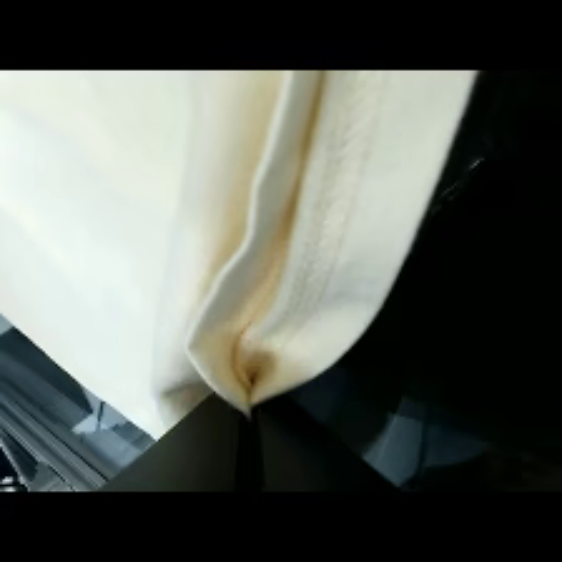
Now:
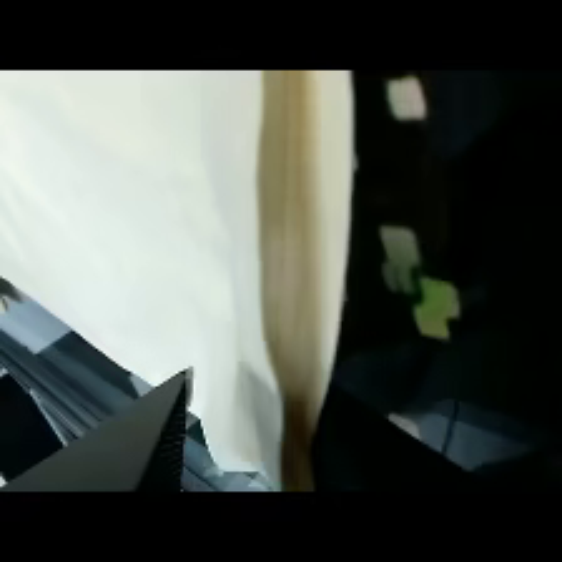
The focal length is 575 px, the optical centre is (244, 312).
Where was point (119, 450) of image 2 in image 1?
on the gripper
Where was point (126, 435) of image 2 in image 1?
on the gripper
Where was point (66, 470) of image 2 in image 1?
on the gripper
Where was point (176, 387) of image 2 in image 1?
on the gripper
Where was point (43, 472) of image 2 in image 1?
on the gripper
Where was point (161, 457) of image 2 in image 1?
on the gripper
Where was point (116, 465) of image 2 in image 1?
on the gripper
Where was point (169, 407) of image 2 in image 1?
on the gripper
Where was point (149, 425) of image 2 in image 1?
on the gripper
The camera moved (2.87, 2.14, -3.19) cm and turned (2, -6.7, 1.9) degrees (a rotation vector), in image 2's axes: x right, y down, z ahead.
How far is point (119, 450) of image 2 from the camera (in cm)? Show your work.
In image 1: it moves with the camera, so can't triangulate
Depth ≈ 11.4 cm
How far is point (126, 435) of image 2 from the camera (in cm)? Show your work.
In image 1: it moves with the camera, so can't triangulate
Depth ≈ 12.2 cm
